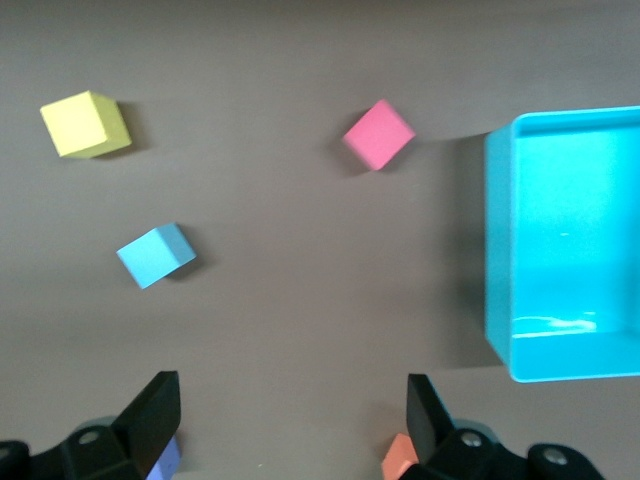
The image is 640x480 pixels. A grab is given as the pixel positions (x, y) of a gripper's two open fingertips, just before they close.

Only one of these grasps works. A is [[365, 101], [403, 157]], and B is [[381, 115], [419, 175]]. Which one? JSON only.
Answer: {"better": "A", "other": "finger_hits_object"}

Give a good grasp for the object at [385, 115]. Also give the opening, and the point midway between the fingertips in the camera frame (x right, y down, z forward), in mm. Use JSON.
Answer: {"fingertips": [[352, 161], [400, 114]], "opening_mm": 84, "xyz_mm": [68, -132, 492]}

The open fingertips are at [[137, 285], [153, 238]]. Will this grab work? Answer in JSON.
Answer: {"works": false, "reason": "finger_hits_object"}

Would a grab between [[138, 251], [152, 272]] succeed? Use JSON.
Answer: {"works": false, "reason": "too_narrow"}

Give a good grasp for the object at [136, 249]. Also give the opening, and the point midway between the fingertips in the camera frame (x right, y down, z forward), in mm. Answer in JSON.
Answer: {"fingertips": [[139, 230], [163, 286]], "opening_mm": 82, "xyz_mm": [-228, 23, 515]}

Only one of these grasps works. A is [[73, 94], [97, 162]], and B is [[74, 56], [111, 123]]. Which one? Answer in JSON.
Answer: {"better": "A", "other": "finger_hits_object"}

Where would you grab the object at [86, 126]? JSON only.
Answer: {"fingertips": [[86, 162], [94, 91]]}

